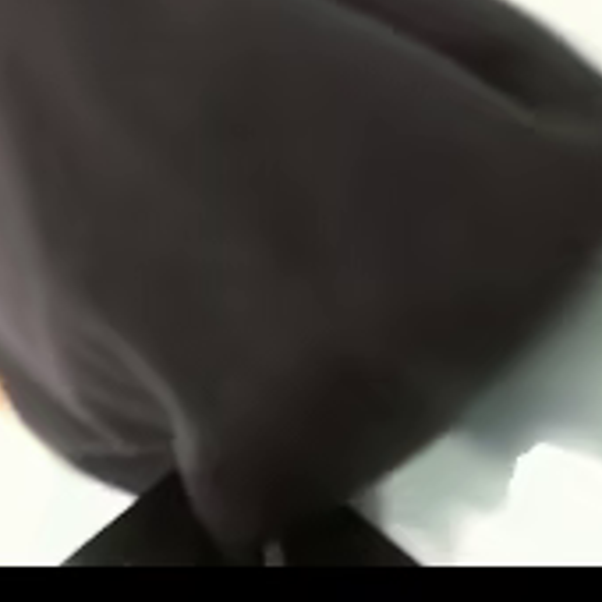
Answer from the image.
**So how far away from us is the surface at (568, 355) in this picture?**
Around 5.1 inches.

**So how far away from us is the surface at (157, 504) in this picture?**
Around 5.9 inches.

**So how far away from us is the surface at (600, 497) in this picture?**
Around 5.2 inches.

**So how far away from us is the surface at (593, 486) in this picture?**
Around 5.2 inches.

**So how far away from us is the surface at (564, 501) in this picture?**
Around 5.5 inches.

